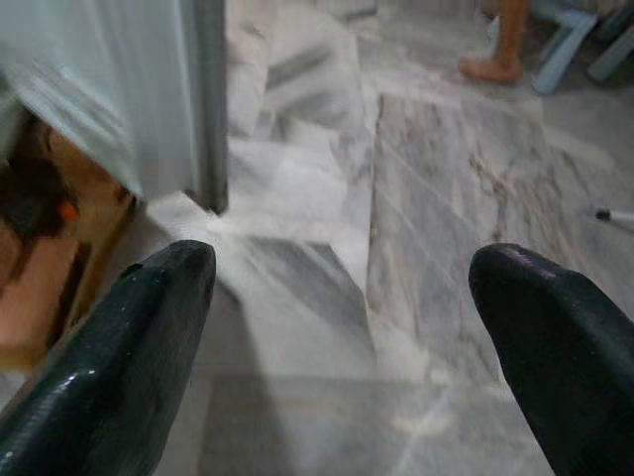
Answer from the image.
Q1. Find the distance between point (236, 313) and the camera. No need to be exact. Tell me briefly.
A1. Around 83 centimeters.

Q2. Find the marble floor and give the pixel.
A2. (425, 249)

